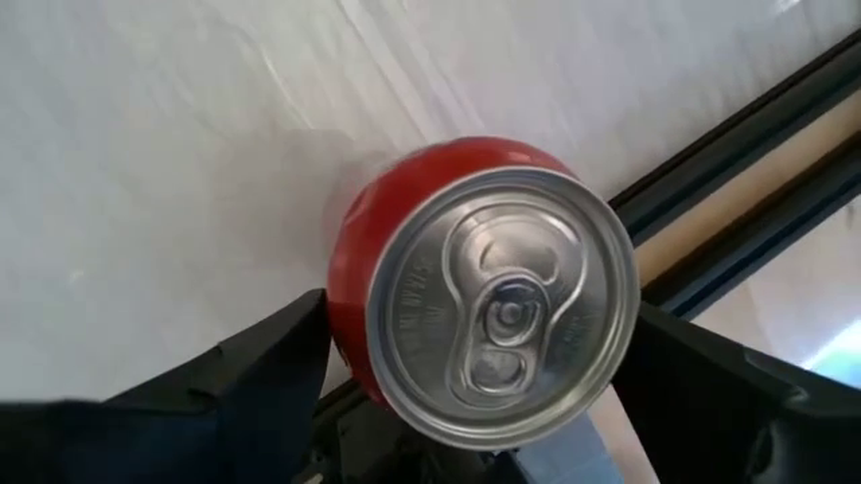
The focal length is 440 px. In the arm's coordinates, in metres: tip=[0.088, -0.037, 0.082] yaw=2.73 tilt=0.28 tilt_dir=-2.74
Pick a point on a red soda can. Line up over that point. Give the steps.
Red soda can: at (482, 287)
Where the gripper would land: (470, 315)
Error right in the picture ~ -0.007 m (measured in the arm's xy plane; from this camera angle, the point appears right of the landing spot)
Error up in the picture ~ 0.016 m
Picture right, in the arm's axes = (cos(yaw), sin(yaw)) = (cos(2.73), sin(2.73)) = (-0.916, 0.400)
Picture up, in the arm's axes = (-sin(yaw), cos(yaw)) = (-0.400, -0.916)
Move = error right * picture right + error up * picture up = -0.007 * (-0.916, 0.400) + 0.016 * (-0.400, -0.916) = (0.000, -0.017) m
Target = tip + move = (0.088, -0.037) + (0.000, -0.017) = (0.088, -0.054) m
Length of the move = sqrt(0.000**2 + (-0.017)**2) = 0.017 m
Lined up before moving (within 0.02 m)? 0.017 < 0.02, so yes
